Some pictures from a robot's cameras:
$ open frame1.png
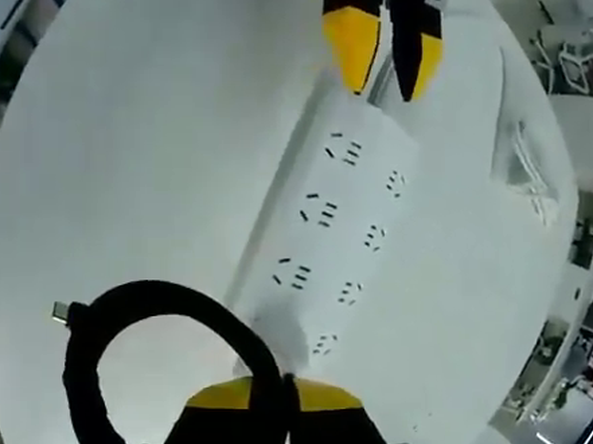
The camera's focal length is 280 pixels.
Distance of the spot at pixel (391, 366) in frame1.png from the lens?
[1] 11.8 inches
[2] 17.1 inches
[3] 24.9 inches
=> [1] 11.8 inches
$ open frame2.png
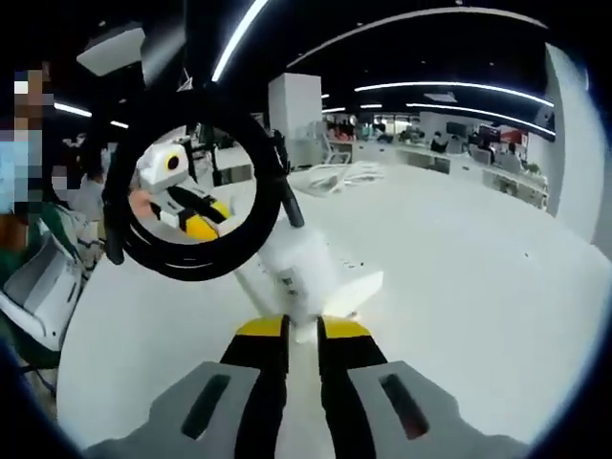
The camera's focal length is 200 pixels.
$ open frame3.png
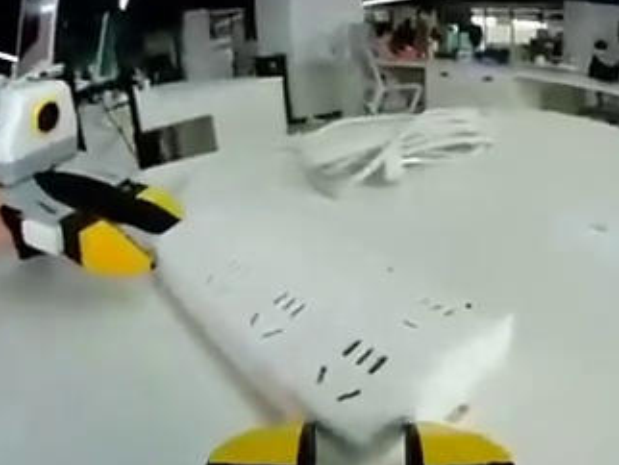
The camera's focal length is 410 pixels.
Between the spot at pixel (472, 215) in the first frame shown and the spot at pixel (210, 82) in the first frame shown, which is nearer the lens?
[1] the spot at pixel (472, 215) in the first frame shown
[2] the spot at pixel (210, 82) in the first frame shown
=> [2] the spot at pixel (210, 82) in the first frame shown
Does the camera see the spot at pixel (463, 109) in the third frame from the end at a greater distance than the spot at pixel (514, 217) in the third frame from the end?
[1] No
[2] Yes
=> [1] No
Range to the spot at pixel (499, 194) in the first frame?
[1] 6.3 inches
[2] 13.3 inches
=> [2] 13.3 inches
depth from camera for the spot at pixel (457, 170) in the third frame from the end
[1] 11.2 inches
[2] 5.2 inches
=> [1] 11.2 inches
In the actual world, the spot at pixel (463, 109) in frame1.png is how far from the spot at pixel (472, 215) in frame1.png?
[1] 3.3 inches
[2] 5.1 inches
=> [2] 5.1 inches
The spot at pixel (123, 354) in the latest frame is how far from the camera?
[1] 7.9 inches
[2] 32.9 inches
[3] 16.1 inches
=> [1] 7.9 inches
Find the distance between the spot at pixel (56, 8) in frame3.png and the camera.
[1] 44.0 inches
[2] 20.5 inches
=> [2] 20.5 inches
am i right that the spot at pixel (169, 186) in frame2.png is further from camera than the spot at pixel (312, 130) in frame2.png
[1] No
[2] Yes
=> [1] No
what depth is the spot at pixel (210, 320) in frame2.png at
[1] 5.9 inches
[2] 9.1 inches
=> [1] 5.9 inches
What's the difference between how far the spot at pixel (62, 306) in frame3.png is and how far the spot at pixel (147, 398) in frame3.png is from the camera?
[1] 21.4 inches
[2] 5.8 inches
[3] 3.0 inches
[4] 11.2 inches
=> [3] 3.0 inches
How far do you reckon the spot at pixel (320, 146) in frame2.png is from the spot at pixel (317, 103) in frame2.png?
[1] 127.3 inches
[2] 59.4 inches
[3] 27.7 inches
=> [2] 59.4 inches
